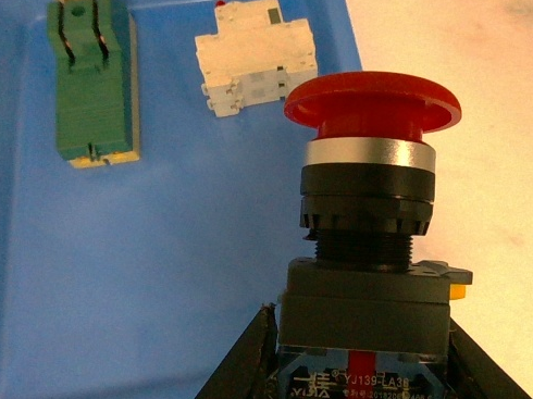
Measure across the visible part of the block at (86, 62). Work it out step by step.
Actual size: about 5.1 cm
Edge pixels: (56, 65), (136, 59)
Apparent size = sqrt((136 - 56)^2 + (65 - 59)^2) = 80 px
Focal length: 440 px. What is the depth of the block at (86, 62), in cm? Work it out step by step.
Distance = focal length * actual size / apparent size = 440 * 5.1 / 80 = 28.1 cm
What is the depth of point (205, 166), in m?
0.292
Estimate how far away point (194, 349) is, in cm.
25.3
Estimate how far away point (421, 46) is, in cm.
33.3
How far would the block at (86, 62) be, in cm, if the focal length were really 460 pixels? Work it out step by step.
Distance = focal length * actual size / apparent size = 460 * 5.1 / 80 = 29.3 cm
